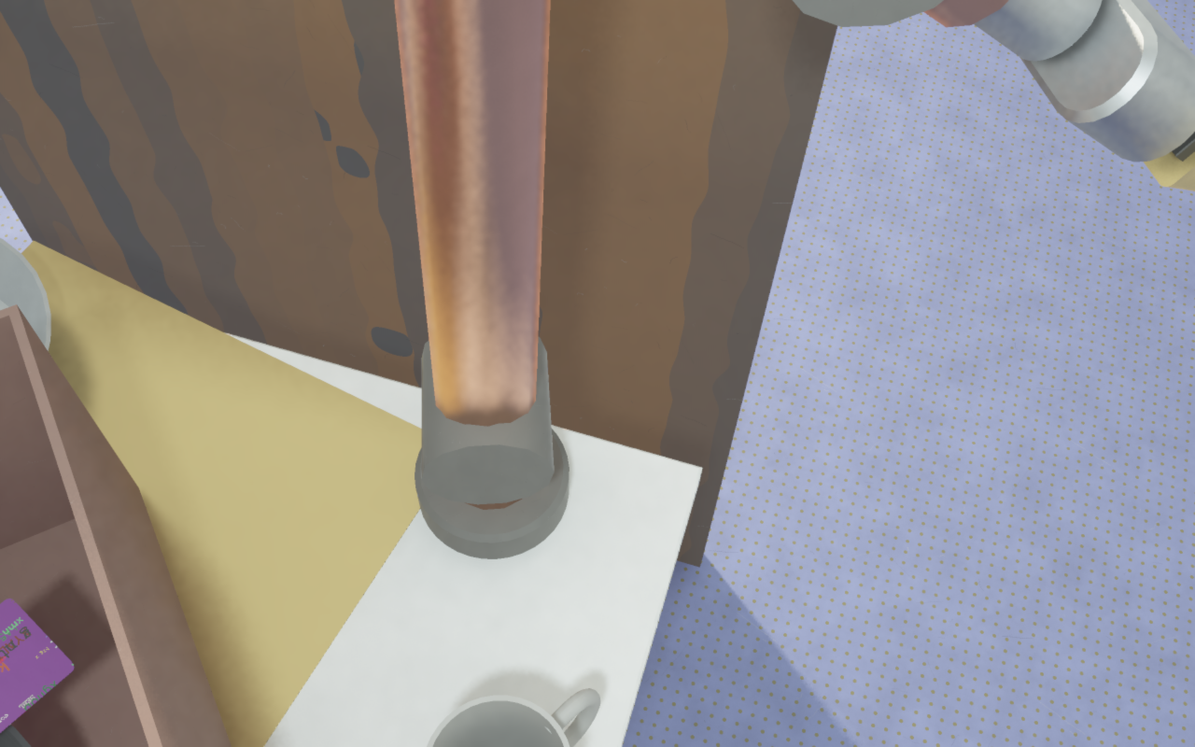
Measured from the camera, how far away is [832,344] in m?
1.751

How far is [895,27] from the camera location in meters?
2.092

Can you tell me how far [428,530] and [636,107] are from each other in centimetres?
34.6

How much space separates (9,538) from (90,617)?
0.260ft

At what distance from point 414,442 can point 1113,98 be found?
52.8 cm

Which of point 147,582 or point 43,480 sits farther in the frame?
point 43,480

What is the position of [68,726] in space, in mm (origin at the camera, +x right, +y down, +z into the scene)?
(-323, 216, 746)

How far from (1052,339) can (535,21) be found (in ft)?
4.840

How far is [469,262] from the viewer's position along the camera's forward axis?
1.861ft

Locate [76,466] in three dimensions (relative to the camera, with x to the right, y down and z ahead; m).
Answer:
(-0.263, 0.047, 0.616)

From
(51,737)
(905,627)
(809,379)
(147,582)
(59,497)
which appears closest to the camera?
(147,582)

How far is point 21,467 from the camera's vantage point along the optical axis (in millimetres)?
748

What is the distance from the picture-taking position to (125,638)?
21.81 inches

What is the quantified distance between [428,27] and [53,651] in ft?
1.342

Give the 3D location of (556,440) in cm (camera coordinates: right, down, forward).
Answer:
(-2.7, 4.5, 82.4)

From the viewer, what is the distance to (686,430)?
1286 millimetres

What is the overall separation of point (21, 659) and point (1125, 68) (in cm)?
60.1

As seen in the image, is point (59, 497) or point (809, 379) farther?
point (809, 379)

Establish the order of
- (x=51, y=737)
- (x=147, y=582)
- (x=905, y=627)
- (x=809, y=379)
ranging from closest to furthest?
(x=147, y=582)
(x=51, y=737)
(x=905, y=627)
(x=809, y=379)

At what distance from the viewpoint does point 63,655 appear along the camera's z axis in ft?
2.133

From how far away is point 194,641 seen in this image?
77.9cm

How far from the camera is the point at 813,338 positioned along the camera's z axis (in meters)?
1.755
